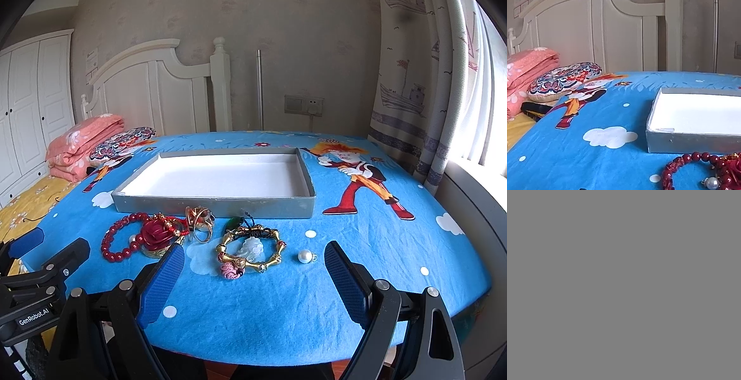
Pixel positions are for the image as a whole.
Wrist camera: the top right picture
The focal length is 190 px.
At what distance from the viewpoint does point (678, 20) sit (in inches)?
33.06

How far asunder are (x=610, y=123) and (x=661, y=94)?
4.73 inches

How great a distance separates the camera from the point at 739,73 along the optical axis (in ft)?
2.707

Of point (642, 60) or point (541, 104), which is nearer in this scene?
point (541, 104)

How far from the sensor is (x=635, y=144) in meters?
0.262

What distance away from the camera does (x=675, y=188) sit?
0.176 metres

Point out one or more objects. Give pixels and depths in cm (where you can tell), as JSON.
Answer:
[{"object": "shallow grey tray", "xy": [738, 146], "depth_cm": 20.0}, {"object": "patterned pillow", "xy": [563, 79], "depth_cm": 77.9}, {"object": "pink folded blanket", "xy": [510, 81]}]

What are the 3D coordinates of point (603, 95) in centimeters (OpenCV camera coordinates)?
(-4.8, 0.1, 46.5)

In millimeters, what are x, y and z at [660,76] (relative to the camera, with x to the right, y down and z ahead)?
(105, -54, 553)

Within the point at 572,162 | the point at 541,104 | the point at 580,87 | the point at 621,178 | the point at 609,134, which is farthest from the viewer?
the point at 541,104

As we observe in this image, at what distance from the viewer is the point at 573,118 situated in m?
0.373

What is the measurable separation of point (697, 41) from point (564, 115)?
752 mm

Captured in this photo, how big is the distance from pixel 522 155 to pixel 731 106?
0.393 meters

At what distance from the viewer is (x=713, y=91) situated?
0.351 meters

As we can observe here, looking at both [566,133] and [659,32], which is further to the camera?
[659,32]

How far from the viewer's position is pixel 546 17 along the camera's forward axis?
49.27 inches

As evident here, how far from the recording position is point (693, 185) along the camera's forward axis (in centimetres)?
17.5

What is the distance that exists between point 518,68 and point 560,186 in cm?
100.3
